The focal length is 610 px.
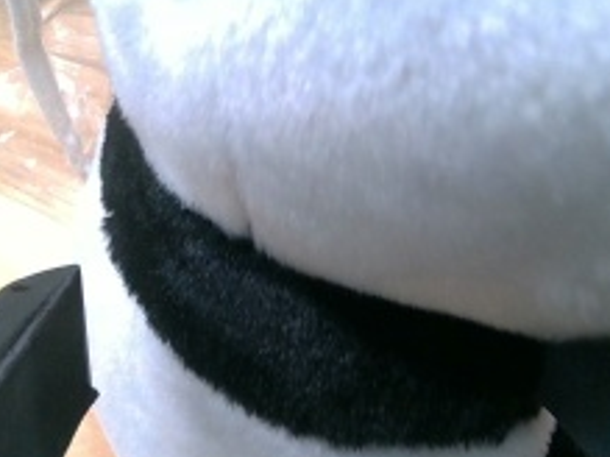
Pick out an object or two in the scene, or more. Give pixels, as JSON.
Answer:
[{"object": "panda toy", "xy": [452, 241]}]

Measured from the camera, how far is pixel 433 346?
99 mm

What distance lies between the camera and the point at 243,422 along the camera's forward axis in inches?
4.26

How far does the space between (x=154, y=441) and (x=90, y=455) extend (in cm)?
7.3

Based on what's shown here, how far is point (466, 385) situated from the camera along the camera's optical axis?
0.335 ft

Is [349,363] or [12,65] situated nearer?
[349,363]

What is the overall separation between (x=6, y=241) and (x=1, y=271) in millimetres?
17

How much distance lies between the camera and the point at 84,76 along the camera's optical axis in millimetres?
336

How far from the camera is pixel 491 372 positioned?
10.4 cm

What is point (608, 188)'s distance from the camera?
5.6 cm

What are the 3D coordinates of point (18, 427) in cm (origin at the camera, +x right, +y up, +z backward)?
(-3.6, -2.5, -7.2)

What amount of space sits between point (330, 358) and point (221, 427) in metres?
0.029

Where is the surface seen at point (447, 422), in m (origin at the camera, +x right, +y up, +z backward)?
(0.024, -0.033, -0.103)

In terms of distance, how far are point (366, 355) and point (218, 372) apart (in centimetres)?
2.7

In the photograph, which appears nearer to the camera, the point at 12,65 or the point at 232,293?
the point at 232,293

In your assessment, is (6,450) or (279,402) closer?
(6,450)

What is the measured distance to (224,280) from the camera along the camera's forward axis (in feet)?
0.332

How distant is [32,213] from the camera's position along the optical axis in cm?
26.2
